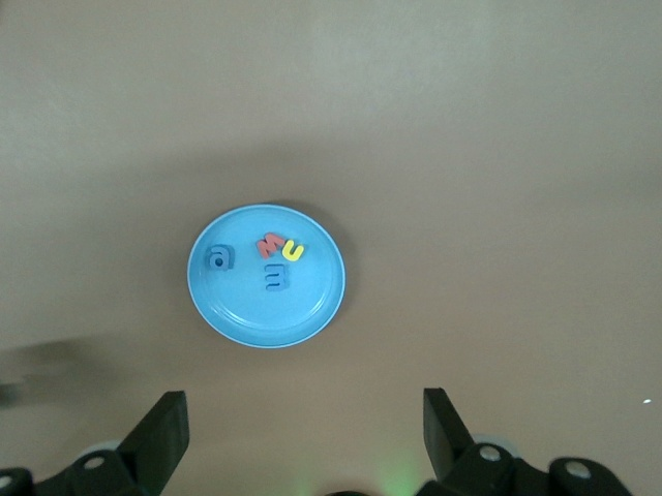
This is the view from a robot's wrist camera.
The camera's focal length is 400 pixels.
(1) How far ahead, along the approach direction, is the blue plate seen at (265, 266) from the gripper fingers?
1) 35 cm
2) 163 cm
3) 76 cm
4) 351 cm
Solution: 1
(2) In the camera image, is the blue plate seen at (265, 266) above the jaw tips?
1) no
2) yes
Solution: 2
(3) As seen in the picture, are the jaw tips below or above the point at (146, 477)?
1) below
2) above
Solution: 2
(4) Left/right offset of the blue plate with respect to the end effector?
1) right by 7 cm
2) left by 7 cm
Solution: 2
